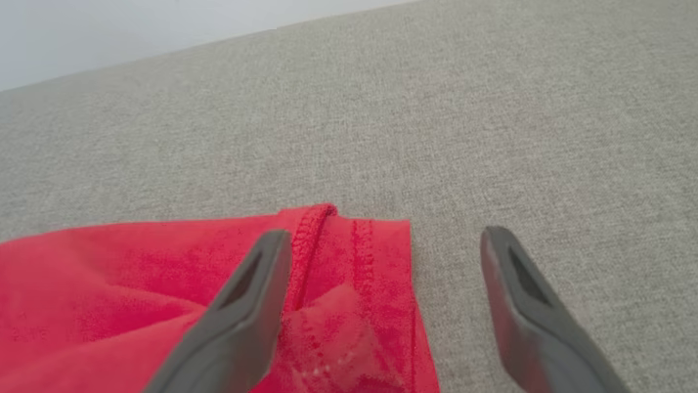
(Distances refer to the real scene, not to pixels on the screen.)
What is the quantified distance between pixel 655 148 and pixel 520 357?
0.137m

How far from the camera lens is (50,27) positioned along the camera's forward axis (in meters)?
0.513

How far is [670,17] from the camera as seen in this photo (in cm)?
24.5

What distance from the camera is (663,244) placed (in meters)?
0.142

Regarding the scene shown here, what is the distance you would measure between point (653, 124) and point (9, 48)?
0.591 meters

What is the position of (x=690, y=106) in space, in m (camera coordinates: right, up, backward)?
(0.142, 0.039, -0.187)

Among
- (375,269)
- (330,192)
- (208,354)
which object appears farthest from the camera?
(330,192)

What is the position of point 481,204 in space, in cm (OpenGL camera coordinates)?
(4.8, -0.3, -17.1)

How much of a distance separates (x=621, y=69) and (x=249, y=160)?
17.7 cm

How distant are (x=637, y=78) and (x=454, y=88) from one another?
0.084m

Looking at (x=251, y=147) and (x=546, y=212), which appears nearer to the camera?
(x=546, y=212)

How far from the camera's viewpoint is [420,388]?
0.415 feet

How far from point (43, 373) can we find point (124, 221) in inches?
2.91

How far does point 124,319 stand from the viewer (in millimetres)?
160

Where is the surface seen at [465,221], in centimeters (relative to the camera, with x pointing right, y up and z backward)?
(4.2, -0.9, -16.7)

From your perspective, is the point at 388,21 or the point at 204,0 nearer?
the point at 388,21

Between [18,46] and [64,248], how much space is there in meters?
0.442

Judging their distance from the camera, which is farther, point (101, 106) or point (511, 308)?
point (101, 106)

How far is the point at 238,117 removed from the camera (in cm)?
25.4

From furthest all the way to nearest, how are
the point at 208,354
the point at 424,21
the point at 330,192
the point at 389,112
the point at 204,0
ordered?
1. the point at 204,0
2. the point at 424,21
3. the point at 389,112
4. the point at 330,192
5. the point at 208,354

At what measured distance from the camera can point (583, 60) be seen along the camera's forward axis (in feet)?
0.747

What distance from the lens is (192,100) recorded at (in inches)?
11.16

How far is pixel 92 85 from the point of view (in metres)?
0.341
